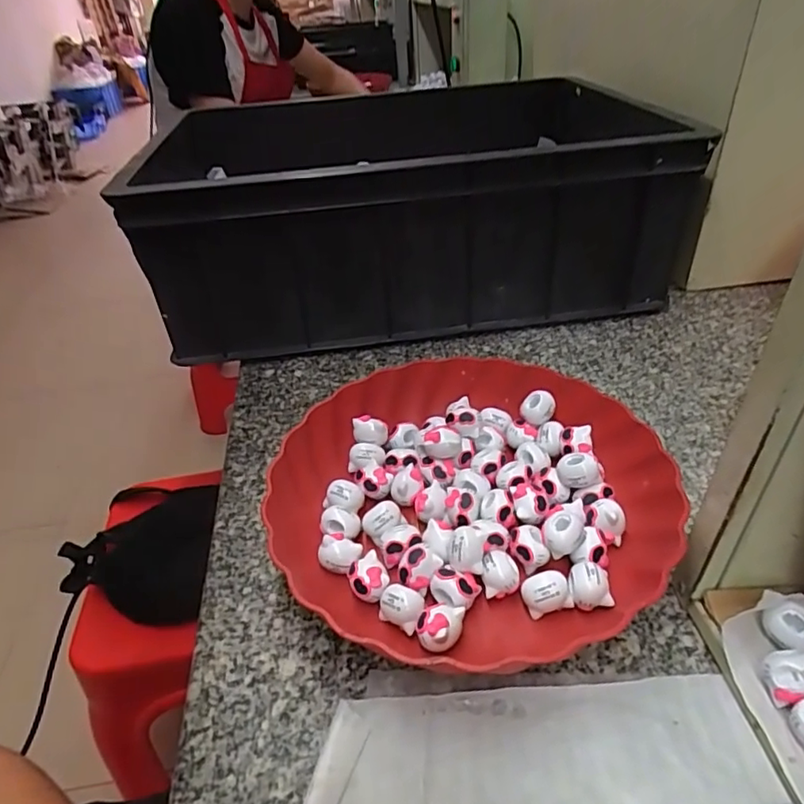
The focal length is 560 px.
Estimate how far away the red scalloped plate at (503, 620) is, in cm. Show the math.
Opposite edges: (260, 512), (690, 512)
True size ≈ 27.9 cm
Apparent size = 690 - 260 = 430 px
Distance from the camera = focal length · true size / apparent size = 560 · 27.9 / 430 = 36.3 cm
